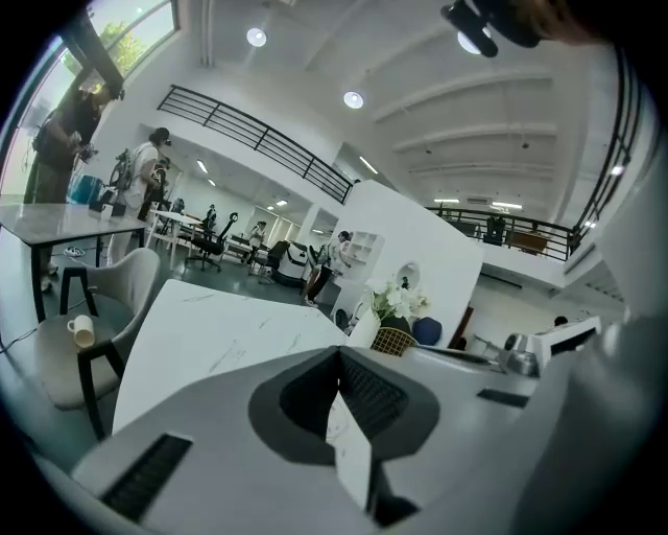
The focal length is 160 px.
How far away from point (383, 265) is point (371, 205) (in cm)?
168.1

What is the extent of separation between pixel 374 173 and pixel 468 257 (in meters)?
5.742

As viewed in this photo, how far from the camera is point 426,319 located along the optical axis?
2.074 m

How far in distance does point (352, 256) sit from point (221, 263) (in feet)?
9.815

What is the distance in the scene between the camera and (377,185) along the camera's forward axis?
3.716 metres

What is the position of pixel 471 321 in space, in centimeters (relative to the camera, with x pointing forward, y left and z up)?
(322.3, -356.1, -138.4)

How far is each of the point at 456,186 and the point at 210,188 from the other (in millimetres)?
10845

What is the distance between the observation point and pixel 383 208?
11.136 ft

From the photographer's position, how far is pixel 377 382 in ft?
0.357

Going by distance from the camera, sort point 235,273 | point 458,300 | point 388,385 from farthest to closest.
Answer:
point 235,273
point 458,300
point 388,385

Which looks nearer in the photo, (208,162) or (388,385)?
(388,385)

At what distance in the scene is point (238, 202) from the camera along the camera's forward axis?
21.931ft

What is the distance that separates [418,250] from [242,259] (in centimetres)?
451.0

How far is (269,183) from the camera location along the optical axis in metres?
3.811

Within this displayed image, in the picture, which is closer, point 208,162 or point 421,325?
point 421,325

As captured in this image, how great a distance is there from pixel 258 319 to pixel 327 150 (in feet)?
17.267

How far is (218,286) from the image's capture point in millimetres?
2057

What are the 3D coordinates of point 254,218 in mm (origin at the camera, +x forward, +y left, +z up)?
(7335, 4076, 2513)

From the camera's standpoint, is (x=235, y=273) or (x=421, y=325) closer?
(x=421, y=325)

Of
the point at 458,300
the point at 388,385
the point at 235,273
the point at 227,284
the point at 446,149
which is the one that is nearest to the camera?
the point at 388,385

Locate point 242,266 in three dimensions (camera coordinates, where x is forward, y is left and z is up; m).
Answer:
(3.644, 2.304, 0.030)

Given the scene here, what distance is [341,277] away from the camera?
324.8 cm

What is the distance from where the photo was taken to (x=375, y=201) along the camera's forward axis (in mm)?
3651
